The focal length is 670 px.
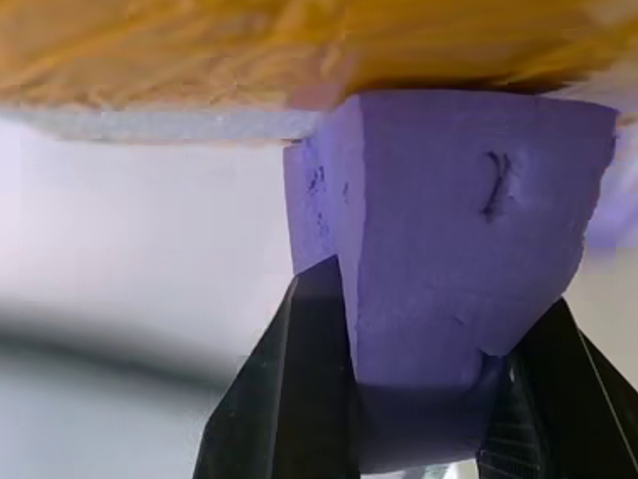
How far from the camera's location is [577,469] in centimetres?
6.2

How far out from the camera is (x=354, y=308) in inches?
2.58

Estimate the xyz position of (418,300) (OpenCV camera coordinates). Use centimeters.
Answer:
(1.0, 0.6, 6.5)

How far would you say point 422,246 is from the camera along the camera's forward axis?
62mm

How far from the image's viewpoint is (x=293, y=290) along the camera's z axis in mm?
76

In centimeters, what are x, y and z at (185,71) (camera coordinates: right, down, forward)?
(-1.3, -1.6, 6.3)

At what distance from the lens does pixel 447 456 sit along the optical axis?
0.254 feet

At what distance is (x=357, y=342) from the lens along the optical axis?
67mm

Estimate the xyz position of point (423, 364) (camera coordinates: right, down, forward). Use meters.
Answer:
(0.011, 0.013, 0.069)

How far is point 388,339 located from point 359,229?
12 mm

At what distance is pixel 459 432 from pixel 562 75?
0.040 meters

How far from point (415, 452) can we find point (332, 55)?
4.5cm

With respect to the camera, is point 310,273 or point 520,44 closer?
point 520,44

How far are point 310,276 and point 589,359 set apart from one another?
3.2cm

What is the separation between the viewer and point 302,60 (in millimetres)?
58

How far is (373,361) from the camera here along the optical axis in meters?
0.068

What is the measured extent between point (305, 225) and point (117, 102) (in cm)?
3.4

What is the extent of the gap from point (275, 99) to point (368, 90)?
0.41 inches

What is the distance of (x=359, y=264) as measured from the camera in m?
0.063

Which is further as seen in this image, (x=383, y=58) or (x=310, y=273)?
(x=310, y=273)
